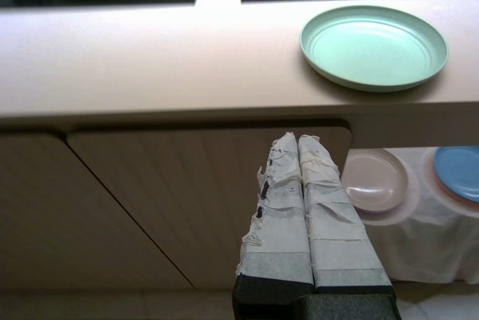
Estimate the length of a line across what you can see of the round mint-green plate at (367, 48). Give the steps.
Real size ≈ 19.2 cm
Opposite edges: (300, 45), (447, 52)
Size in the image = √((447 - 300)² + (52 - 45)²) = 147 px
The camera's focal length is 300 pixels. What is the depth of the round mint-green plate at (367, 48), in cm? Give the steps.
Distance = focal length × real size / size in the image = 300 × 19.2 / 147 = 39.2 cm
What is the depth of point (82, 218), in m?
0.603
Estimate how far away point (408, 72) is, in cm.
39.7
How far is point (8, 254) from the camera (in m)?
0.755
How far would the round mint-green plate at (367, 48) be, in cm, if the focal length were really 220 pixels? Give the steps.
Distance = focal length × real size / size in the image = 220 × 19.2 / 147 = 28.7 cm
